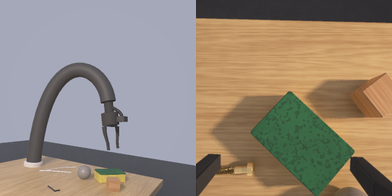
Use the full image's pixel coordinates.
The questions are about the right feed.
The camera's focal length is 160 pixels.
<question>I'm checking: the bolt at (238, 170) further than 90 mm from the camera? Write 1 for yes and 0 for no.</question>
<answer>1</answer>
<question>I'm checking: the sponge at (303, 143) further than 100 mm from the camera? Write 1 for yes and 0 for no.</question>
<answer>1</answer>
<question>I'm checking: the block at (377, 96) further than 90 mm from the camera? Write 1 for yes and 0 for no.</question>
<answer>1</answer>
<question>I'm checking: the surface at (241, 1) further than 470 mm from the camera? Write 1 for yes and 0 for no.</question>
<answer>1</answer>
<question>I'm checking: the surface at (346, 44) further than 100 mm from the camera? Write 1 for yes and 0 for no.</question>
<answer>1</answer>
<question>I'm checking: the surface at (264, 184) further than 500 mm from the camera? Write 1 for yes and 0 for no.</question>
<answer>0</answer>
